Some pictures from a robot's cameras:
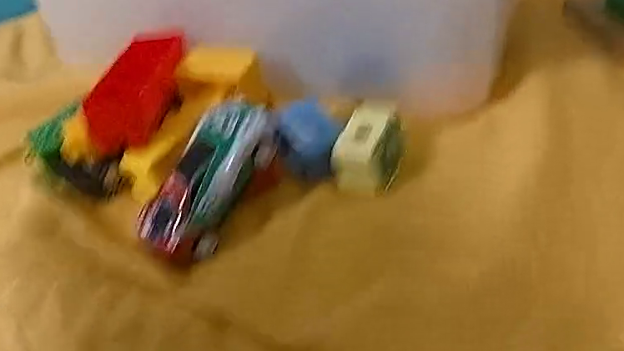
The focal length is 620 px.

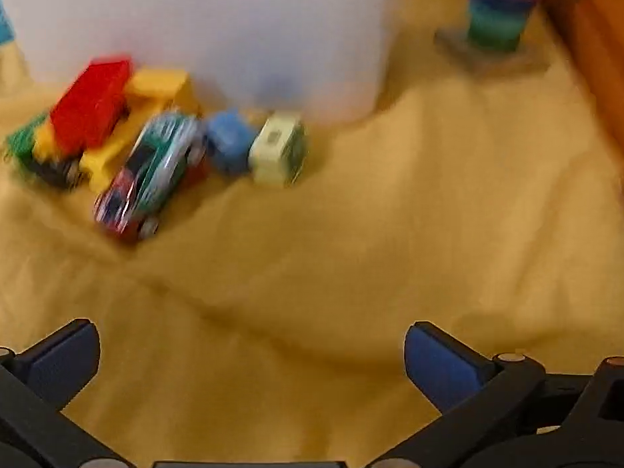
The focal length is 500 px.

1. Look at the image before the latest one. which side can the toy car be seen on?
left
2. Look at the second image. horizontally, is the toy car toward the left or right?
left
